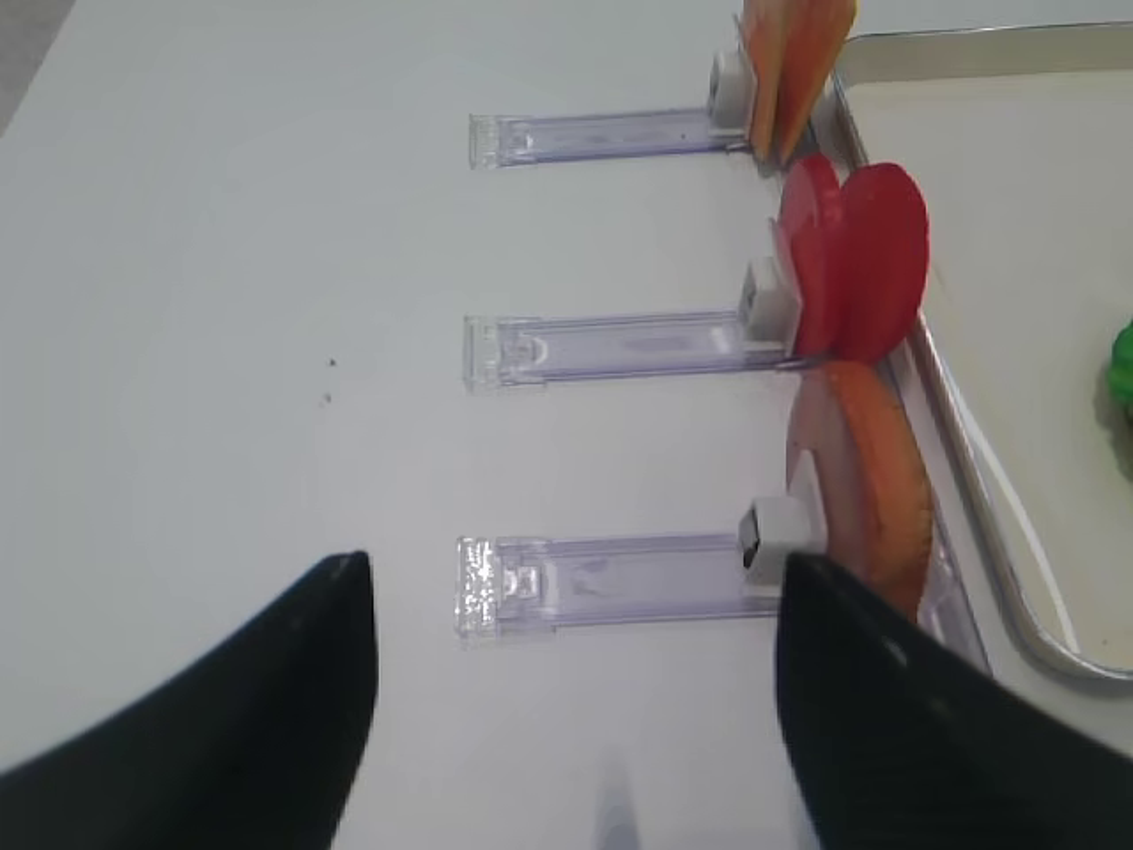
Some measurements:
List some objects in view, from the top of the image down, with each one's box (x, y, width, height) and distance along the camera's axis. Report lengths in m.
1. orange toy carrot: [775, 0, 82, 163], 0.404 m
2. orange toy carrot: [742, 0, 46, 159], 0.430 m
3. beige tray: [836, 25, 297, 655], 0.462 m
4. clear plastic rail: [469, 108, 276, 62], 0.488 m
5. red toy slice: [779, 154, 67, 204], 0.341 m
6. red toy slice: [832, 163, 97, 200], 0.332 m
7. clear plastic rail: [464, 310, 340, 83], 0.399 m
8. orange toy carrot: [788, 361, 145, 259], 0.247 m
9. clear plastic rail: [457, 535, 322, 104], 0.332 m

